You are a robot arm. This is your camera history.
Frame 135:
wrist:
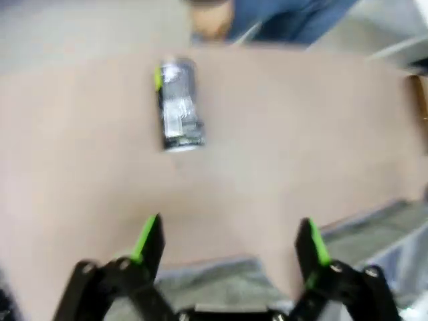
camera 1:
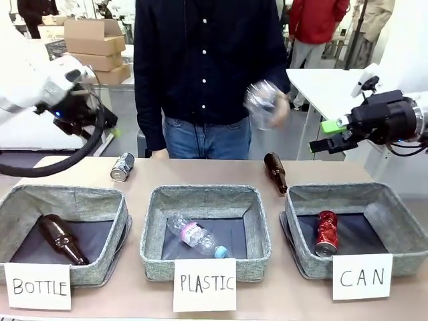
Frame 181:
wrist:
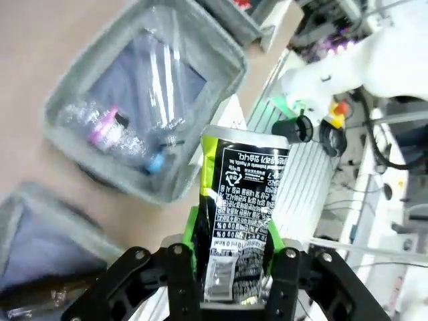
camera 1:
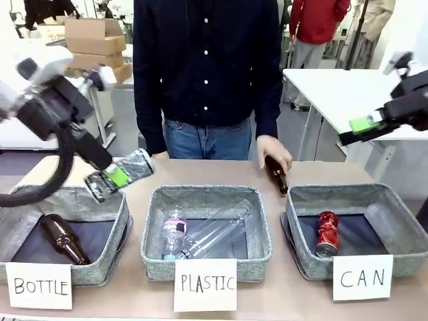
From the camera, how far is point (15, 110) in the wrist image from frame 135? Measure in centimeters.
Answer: Somewhere near 22.2 cm.
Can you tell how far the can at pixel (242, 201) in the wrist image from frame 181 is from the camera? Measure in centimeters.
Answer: 11.9 cm, roughly.
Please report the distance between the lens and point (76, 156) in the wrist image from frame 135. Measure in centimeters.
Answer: Around 24.1 cm.
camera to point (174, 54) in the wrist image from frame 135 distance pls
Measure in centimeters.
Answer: 26.8 cm.
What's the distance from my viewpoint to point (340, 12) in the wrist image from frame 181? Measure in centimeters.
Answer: Estimated at 134.1 cm.
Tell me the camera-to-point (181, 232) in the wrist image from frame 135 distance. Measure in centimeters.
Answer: 25.9 cm.
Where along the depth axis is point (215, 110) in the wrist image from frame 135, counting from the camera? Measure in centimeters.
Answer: Looks like 27.6 cm.
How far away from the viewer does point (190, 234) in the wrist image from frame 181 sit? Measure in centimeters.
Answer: Estimated at 12.2 cm.
